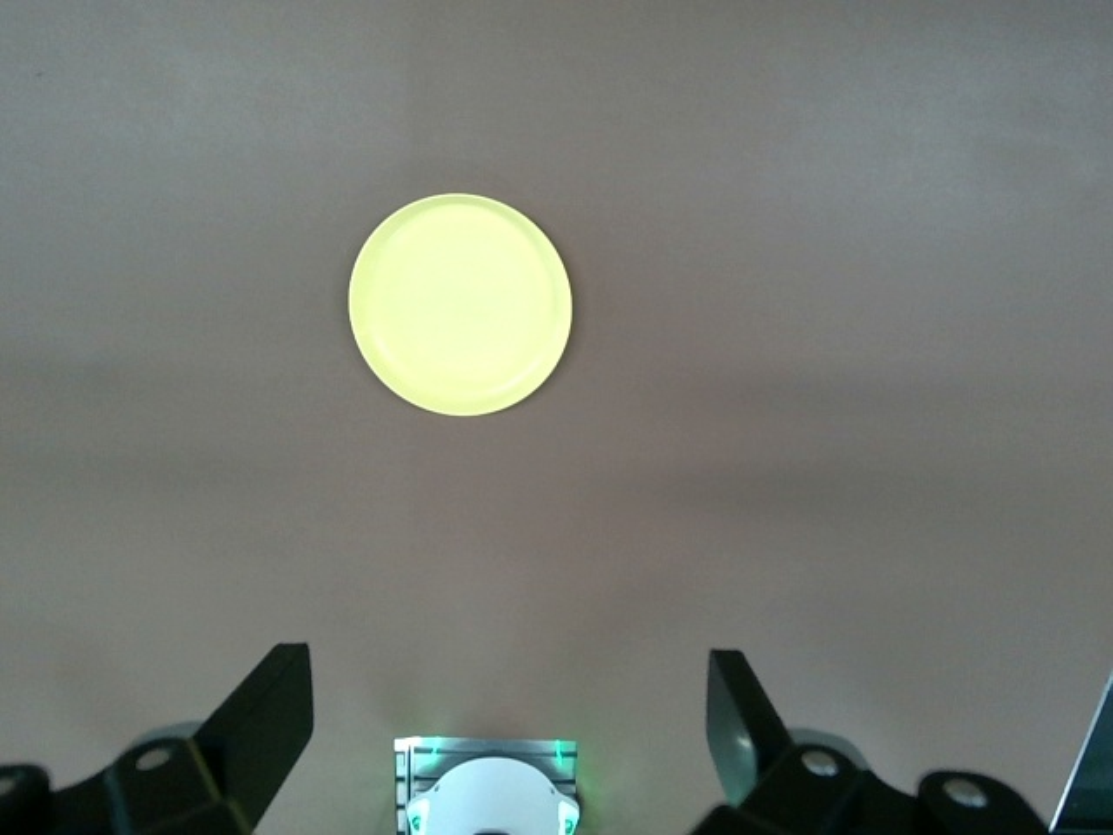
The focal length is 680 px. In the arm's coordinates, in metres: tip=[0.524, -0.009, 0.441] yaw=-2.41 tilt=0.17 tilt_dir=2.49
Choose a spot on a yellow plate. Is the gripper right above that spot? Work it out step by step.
Yellow plate: pixel (458, 294)
Where the gripper would land: (527, 349)
Offset right in the image ≈ -0.056 m
Offset up in the image ≈ 0.048 m
Image right, in the arm's axes = (cos(yaw), sin(yaw)) = (cos(-2.41), sin(-2.41)) = (-0.744, -0.668)
Image up, in the arm's axes = (-sin(yaw), cos(yaw)) = (0.668, -0.744)
Move = offset right × image right + offset up × image up = -0.056 × (-0.744, -0.668) + 0.048 × (0.668, -0.744) = (0.074, 0.002) m
New position = tip + move = (0.524, -0.009) + (0.074, 0.002) = (0.598, -0.007) m
Distance to move = √(0.074² + 0.002²) = 0.074 m
Lined up (within 0.02 m)? 0.074 ≥ 0.02, so no
